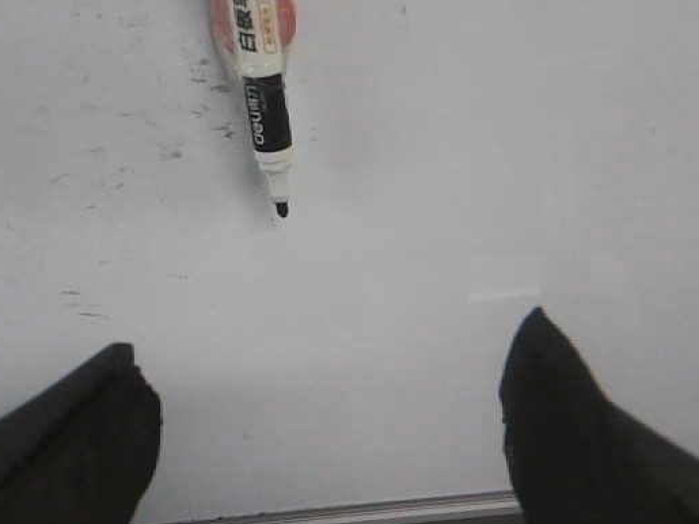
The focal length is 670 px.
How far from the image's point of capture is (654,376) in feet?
1.118

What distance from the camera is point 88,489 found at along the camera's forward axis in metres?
0.091

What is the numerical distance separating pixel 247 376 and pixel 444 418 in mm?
103

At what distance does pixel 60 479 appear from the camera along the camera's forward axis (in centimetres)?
8.1

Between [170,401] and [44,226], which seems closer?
[44,226]

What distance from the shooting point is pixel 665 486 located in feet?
0.240

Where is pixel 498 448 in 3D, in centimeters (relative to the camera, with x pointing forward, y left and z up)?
(35.9, -7.8, -9.8)

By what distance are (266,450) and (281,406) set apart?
0.029m

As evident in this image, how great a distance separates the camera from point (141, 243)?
0.279 m

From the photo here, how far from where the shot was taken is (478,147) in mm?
275

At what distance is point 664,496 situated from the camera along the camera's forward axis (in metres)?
0.071

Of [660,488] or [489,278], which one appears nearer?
[660,488]

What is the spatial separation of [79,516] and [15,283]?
22.4cm

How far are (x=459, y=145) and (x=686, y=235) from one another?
11.7 centimetres

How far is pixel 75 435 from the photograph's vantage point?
0.085m

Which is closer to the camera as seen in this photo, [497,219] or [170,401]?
[497,219]

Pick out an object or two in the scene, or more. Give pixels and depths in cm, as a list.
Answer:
- uncapped black-and-white marker (258, 68): 22.3 cm

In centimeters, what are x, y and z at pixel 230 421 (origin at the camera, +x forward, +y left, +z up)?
(33.2, 5.9, -7.9)
